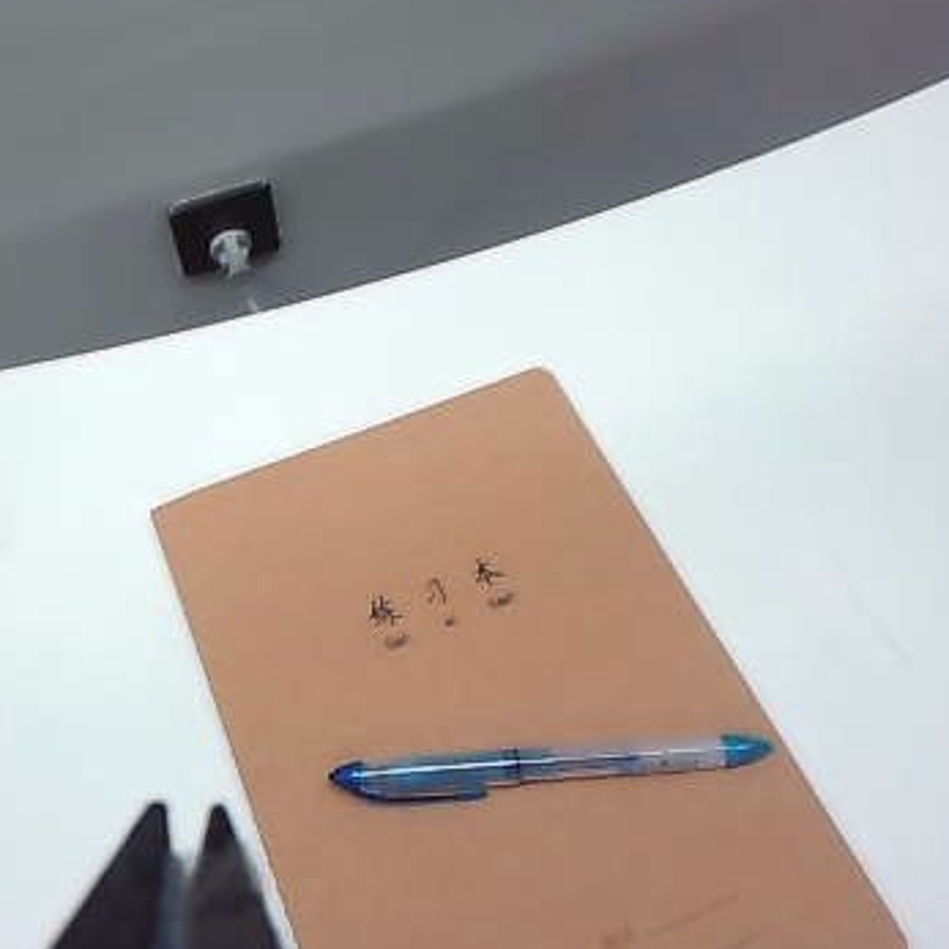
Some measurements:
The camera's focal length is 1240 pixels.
Work out how far the gripper fingertips are from the pen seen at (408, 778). [inches] No need to be exact. Digits only.
Answer:
14
